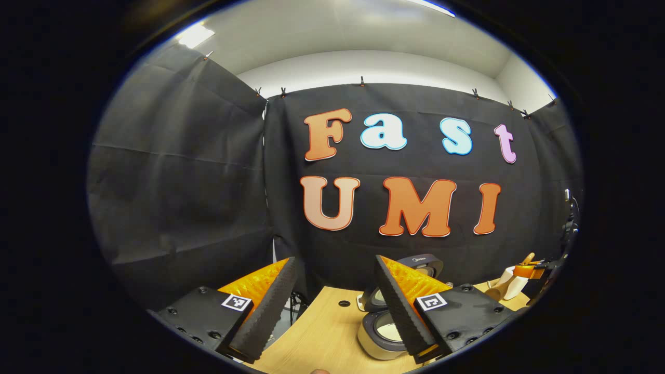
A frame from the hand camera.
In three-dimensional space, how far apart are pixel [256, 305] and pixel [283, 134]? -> ~102.7 centimeters
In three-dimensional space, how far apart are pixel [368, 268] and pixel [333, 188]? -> ~51.6 centimeters
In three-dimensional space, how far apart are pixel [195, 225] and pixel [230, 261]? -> ~26.8 centimeters
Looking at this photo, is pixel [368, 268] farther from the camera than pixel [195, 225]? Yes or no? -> Yes
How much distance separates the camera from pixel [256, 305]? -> ~6.7 centimeters
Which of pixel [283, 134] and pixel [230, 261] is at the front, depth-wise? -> Pixel [230, 261]
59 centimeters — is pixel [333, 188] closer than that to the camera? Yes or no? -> No
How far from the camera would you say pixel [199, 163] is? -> ~51.1 centimeters
